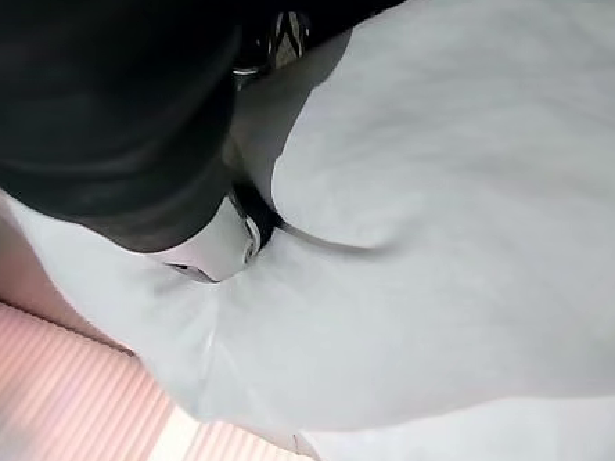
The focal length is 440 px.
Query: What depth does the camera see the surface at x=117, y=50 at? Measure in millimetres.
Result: Around 98 millimetres.
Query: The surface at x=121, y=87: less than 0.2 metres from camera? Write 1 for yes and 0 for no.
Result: 1
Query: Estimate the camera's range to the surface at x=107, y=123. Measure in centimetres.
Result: Around 10 centimetres.
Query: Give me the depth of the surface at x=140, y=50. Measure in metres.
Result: Around 0.10 metres.
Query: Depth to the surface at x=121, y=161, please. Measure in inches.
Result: Around 4 inches.
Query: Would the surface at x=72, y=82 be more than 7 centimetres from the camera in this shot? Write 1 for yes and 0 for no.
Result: 1
